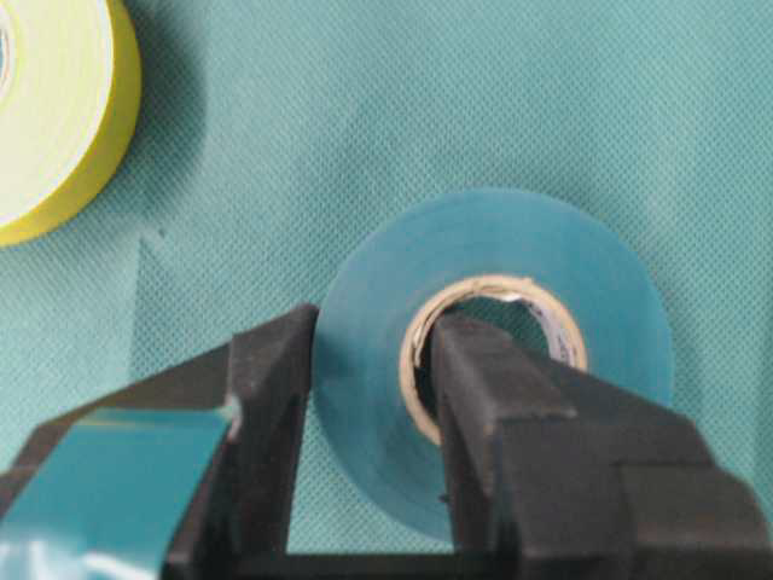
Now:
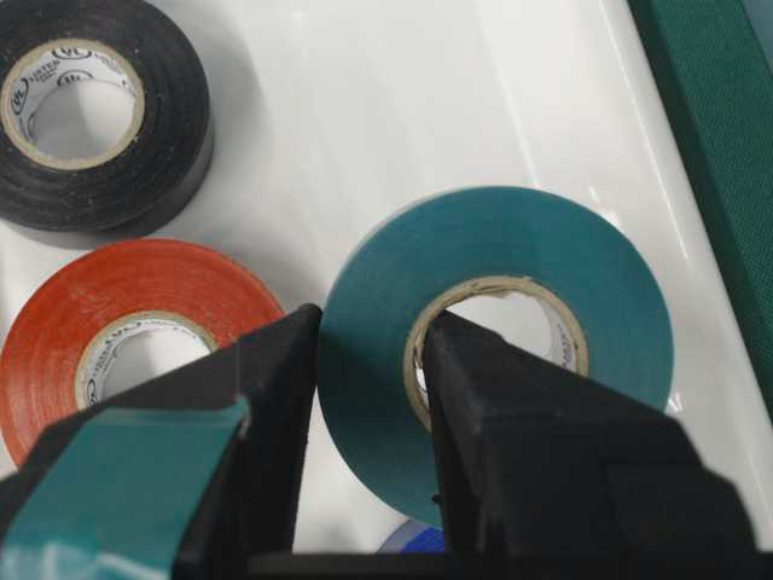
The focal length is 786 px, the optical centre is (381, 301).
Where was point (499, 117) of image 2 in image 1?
out of view
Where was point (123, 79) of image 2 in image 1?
out of view
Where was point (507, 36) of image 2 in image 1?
out of view
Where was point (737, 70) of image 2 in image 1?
out of view
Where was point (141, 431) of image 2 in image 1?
on the gripper
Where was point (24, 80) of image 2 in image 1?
out of view
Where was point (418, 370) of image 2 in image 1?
moved
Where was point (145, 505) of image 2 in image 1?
on the gripper
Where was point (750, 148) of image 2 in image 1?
out of view
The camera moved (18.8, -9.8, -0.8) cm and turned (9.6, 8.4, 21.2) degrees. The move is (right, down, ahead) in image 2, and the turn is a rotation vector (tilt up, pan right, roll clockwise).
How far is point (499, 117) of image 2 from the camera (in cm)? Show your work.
Match in image 1: out of view, so can't triangulate
Depth ≈ 24.4 cm
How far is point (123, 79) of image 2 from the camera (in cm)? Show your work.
Match in image 1: out of view, so can't triangulate
Depth ≈ 22.0 cm
